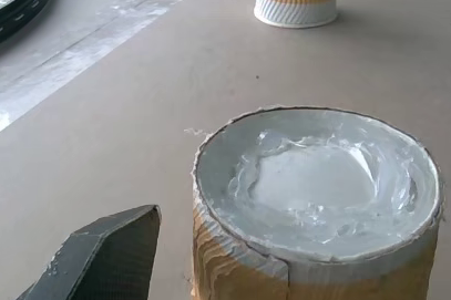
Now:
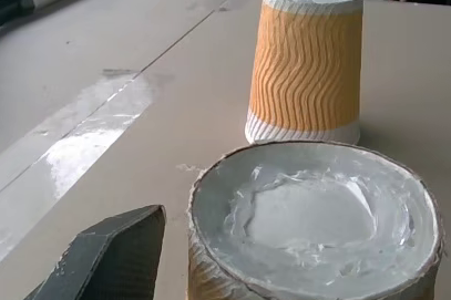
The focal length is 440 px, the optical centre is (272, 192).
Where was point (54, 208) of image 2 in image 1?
[126, 45]
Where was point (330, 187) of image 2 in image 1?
moved
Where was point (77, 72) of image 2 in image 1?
out of view
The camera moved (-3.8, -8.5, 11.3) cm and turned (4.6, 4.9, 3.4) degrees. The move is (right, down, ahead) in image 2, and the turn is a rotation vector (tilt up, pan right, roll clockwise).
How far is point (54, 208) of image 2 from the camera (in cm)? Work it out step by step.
In image 1: (126, 45)
Lens distortion: small
Without the rotation = (126, 45) rotated by (-4.6, -4.9, -3.4) degrees = (79, 89)
Shift in y = 89 - 208 = -119 px
Pixels from centre = 89 - 192 = -103 px
Depth = (focal length × move down - pixels from centre × move ahead) / shift = (440 × (-8.5) - (-103) × 11.3) / (-119) = (-3740 - (-1163.9)) / (-119) = -2576.1 / (-119) = 21.6 cm
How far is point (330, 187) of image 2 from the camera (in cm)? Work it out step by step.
In image 1: it moved, so can't triangulate
Depth by eye ≈ 10.0 cm
